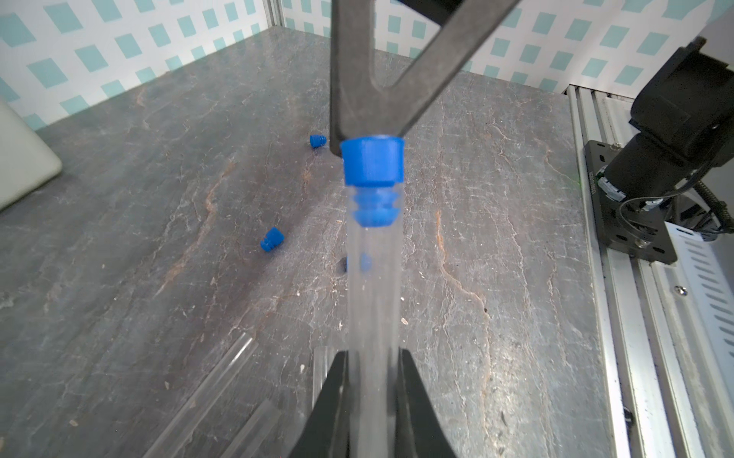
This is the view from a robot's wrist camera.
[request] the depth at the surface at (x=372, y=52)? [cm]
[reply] Somewhere near 6.2 centimeters.
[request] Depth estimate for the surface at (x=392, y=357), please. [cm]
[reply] The depth is 6.6 centimeters.
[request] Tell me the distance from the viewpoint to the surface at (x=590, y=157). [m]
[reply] 0.371 meters.
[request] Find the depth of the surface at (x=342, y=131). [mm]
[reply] The surface at (x=342, y=131) sits about 61 millimeters away.
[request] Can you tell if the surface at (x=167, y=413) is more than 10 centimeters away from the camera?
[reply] Yes.
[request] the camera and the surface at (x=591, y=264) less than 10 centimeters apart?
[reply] No.
